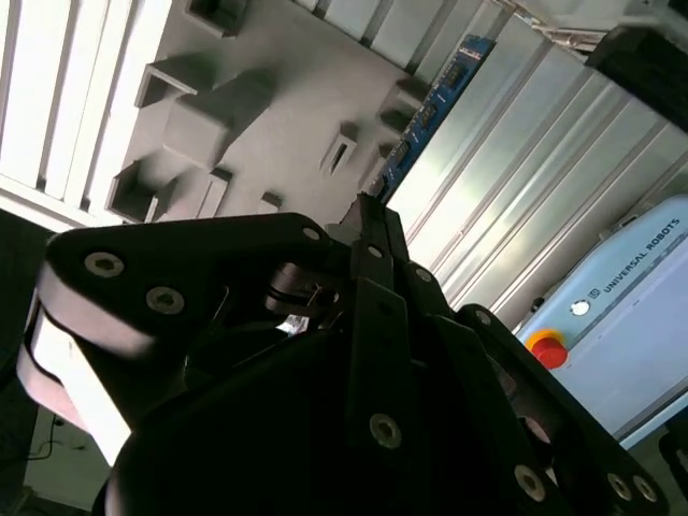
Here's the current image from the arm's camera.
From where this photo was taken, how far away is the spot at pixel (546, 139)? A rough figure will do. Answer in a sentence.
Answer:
The camera sees the spot at pixel (546, 139) at a depth of 346 millimetres.
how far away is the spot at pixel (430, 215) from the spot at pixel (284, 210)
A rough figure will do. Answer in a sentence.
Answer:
A string stretched from the spot at pixel (284, 210) to the spot at pixel (430, 215) would measure 131 millimetres.
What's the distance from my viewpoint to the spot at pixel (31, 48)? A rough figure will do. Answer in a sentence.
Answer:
From the lens, the spot at pixel (31, 48) is about 324 millimetres away.
